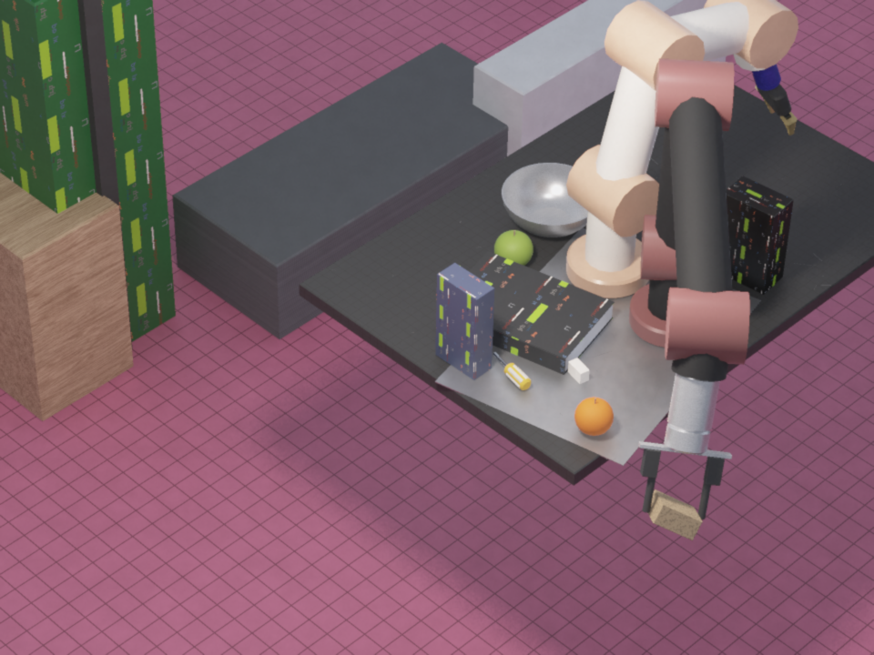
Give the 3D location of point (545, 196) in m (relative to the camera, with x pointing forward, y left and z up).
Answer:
(4.287, -0.186, 0.224)

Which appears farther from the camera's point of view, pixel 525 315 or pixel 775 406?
pixel 775 406

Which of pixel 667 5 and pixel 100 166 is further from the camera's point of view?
pixel 667 5

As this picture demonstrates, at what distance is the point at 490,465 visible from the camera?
4.914 metres

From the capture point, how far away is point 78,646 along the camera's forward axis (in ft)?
14.927

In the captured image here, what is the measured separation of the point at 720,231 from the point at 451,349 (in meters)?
0.567

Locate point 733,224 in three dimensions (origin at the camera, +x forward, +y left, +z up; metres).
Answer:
(4.080, -0.483, 0.169)

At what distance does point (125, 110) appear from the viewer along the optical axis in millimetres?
4797

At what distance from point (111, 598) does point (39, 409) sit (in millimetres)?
507

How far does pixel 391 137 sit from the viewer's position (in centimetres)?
536.5

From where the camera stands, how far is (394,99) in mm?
5468

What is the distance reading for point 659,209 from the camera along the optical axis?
3.886 meters

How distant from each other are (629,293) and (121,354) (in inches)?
53.30

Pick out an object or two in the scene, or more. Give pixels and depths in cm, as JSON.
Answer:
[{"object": "box", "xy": [757, 233], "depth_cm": 405.5}]

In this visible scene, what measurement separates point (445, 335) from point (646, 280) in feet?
1.268

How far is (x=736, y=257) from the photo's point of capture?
4118 millimetres

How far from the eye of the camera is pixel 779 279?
415.1 centimetres

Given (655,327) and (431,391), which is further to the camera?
(431,391)
